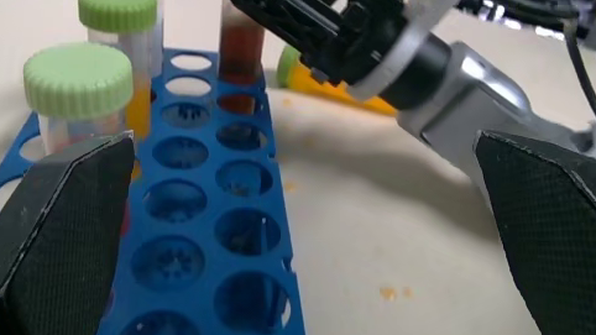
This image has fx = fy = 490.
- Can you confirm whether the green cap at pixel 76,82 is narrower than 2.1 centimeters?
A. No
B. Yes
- A
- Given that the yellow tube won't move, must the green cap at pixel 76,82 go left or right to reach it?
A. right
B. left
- A
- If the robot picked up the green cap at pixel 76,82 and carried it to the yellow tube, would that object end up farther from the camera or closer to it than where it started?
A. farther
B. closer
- A
